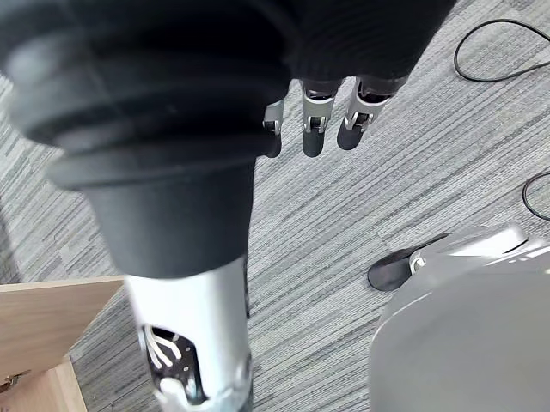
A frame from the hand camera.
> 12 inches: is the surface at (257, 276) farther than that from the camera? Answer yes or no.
yes
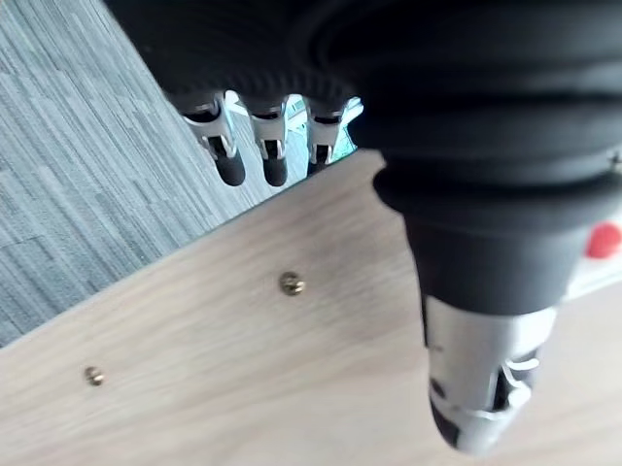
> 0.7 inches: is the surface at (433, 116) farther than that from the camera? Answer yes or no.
yes
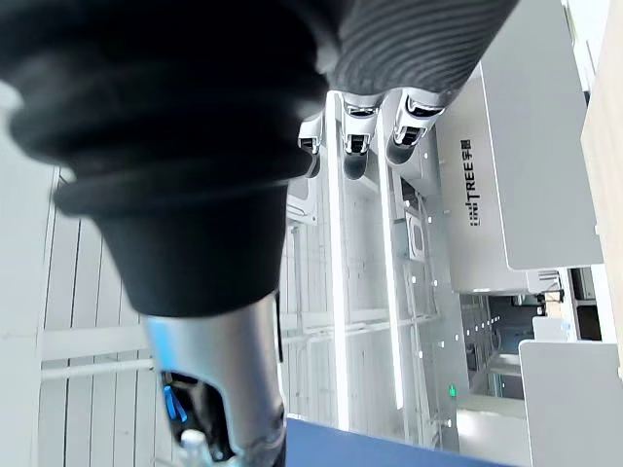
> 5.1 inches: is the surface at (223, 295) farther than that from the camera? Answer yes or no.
no
